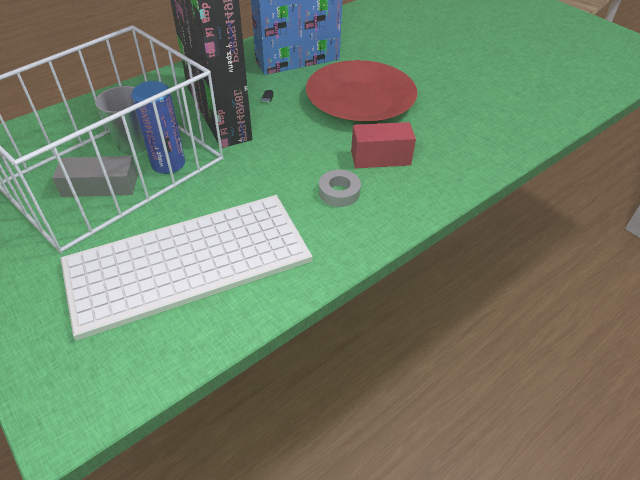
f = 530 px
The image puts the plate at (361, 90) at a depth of 98 centimetres.
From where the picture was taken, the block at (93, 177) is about 76 centimetres away.
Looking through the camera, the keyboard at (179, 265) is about 68 centimetres away.
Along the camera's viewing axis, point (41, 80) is 216 centimetres out.
